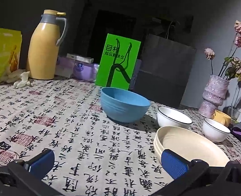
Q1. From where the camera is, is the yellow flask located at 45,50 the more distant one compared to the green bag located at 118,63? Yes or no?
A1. No.

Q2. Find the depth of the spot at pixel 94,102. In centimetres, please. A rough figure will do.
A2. About 59 cm.

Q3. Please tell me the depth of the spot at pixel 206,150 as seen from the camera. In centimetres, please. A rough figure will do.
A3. About 39 cm.

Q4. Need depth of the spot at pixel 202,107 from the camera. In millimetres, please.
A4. About 910 mm.

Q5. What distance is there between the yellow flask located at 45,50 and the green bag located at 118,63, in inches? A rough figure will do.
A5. About 14 in.

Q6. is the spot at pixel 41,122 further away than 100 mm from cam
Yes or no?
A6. Yes.

